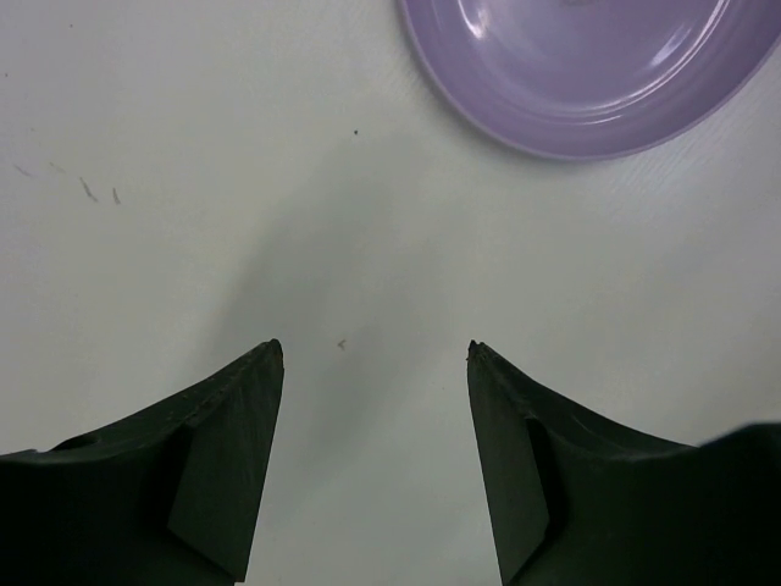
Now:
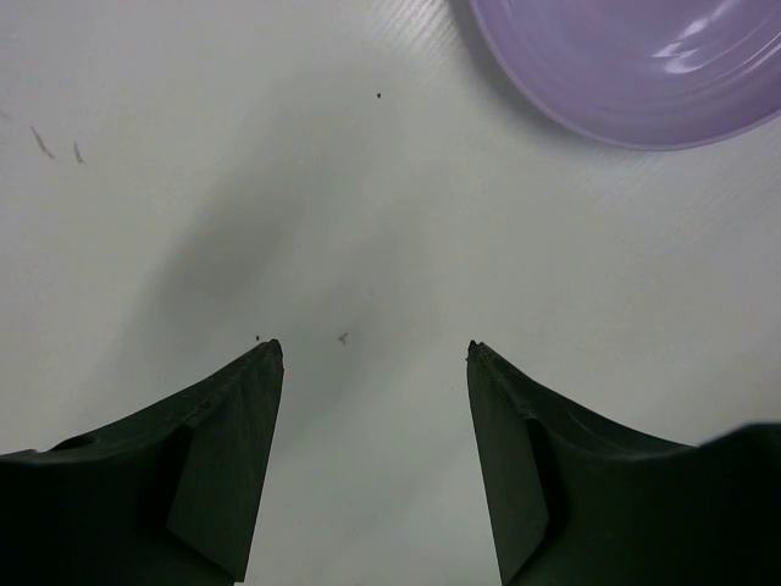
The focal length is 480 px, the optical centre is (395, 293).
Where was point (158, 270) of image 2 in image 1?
[181, 292]
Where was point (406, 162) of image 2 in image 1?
[386, 189]
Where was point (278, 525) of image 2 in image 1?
[294, 530]
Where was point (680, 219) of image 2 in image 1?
[638, 225]
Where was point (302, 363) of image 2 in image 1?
[307, 371]
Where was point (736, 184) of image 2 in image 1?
[685, 191]
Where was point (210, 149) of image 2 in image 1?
[221, 187]
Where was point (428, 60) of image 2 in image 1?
[397, 102]
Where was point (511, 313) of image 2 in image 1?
[492, 318]
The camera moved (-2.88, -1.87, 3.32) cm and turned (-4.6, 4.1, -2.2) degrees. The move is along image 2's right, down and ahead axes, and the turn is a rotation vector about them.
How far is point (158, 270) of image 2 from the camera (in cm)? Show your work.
Same point in image 1: (181, 292)
Lens distortion: small
Corrected for the turn = (181, 292) rotated by (4.6, -4.1, 2.2) degrees = (138, 243)
Parallax in y = 243 - 270 = -27 px
Pixels from centre = 243 - 293 = -50 px
Depth = (focal length × move down - pixels from centre × move ahead) / parallax = (480 × (-1.87) - (-50) × 3.32) / (-27) = (-897.6 - (-166)) / (-27) = -731.6 / (-27) = 27.1 cm
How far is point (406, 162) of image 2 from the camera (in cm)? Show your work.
Same point in image 1: (386, 189)
Lens distortion: small
Corrected for the turn = (386, 189) rotated by (4.6, -4.1, 2.2) degrees = (356, 146)
Parallax in x = 356 - 406 = -50 px
Pixels from centre = 356 - 395 = -39 px
Depth = (focal length × move right - pixels from centre × move ahead) / parallax = (480 × (-2.88) - (-39) × 3.32) / (-50) = (-1382.4 - (-129.48)) / (-50) = -1252.92 / (-50) = 25.1 cm
